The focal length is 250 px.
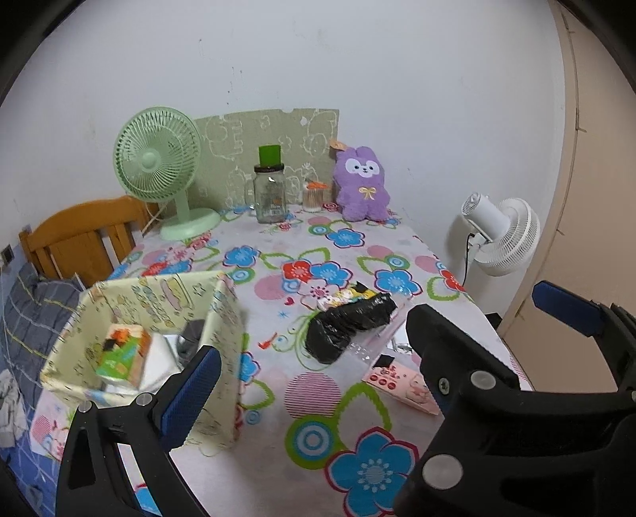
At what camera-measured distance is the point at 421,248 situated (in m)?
0.491

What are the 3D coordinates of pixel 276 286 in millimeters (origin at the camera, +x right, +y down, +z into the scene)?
(-70, 13, 379)

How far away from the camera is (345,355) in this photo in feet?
0.902

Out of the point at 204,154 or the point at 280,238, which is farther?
the point at 204,154

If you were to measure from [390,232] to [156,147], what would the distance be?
54.5 cm

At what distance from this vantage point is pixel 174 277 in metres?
0.231

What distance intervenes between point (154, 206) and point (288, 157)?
1.449ft

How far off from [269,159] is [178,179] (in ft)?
0.682

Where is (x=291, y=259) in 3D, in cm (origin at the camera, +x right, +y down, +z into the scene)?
(-5.2, -3.4, 44.4)

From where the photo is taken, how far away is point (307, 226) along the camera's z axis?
0.562 metres

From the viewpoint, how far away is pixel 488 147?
0.629 meters

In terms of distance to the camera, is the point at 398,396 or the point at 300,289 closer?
the point at 398,396

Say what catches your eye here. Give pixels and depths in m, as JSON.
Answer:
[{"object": "cream fabric bin", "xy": [159, 302], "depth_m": 0.240}]

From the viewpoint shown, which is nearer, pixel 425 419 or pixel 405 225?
pixel 425 419

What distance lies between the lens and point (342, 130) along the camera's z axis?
23.16 inches

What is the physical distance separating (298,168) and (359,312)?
21.15 inches

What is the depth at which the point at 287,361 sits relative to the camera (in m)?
0.266

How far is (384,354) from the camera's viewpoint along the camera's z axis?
0.882 feet
